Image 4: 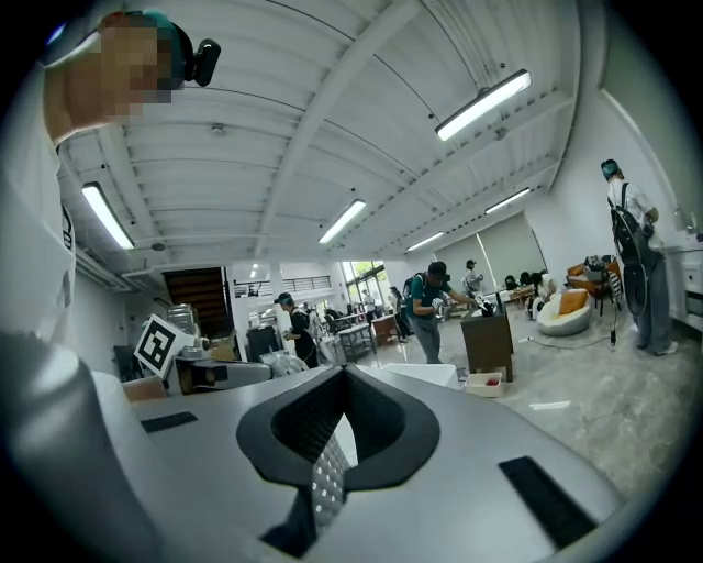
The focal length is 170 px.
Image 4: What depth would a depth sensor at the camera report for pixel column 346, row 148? 156 centimetres
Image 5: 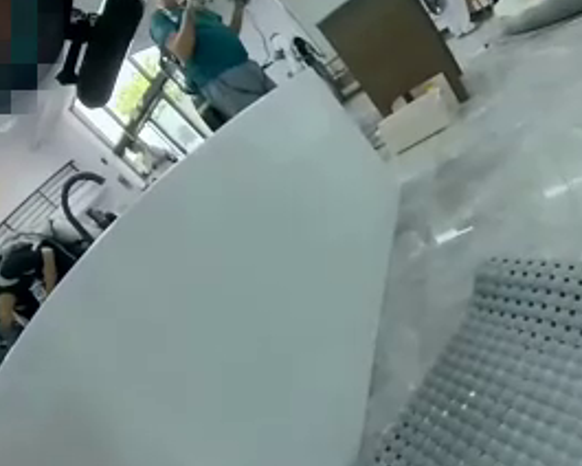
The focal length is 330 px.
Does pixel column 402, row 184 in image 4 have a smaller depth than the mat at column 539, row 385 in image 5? no
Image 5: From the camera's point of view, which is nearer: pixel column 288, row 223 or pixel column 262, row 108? pixel column 288, row 223
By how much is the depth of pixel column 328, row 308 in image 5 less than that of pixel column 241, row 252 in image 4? 215 centimetres
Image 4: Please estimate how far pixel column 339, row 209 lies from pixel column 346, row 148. 113 centimetres
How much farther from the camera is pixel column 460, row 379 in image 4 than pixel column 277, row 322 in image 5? 102 centimetres
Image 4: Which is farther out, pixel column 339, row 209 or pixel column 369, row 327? pixel column 369, row 327
